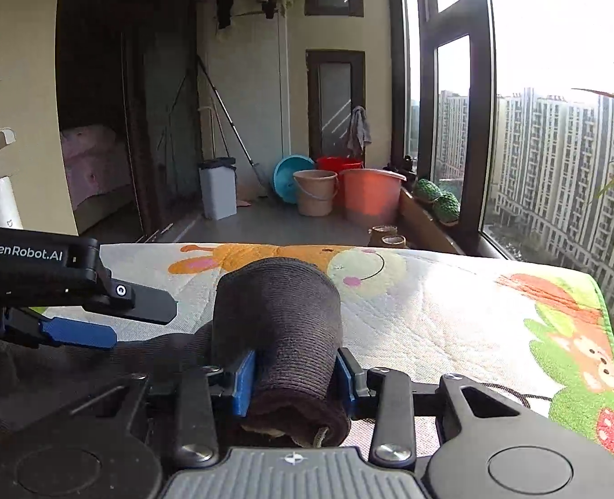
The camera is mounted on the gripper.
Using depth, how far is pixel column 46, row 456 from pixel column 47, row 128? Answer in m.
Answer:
The distance is about 1.16 metres.
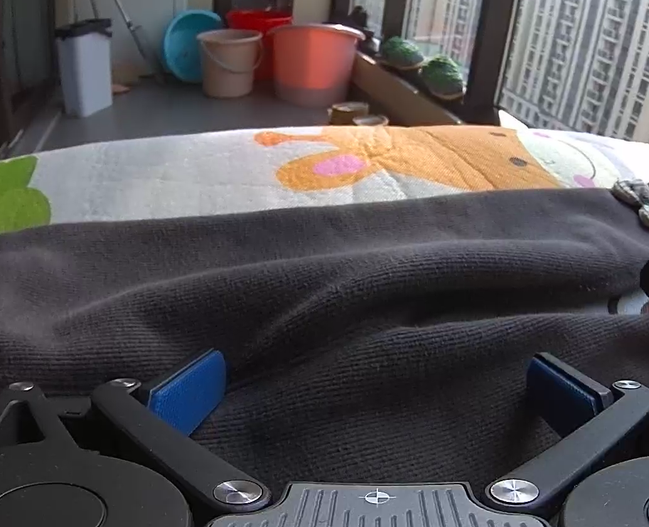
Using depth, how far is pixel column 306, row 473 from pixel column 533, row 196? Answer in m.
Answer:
The distance is about 0.21 metres.
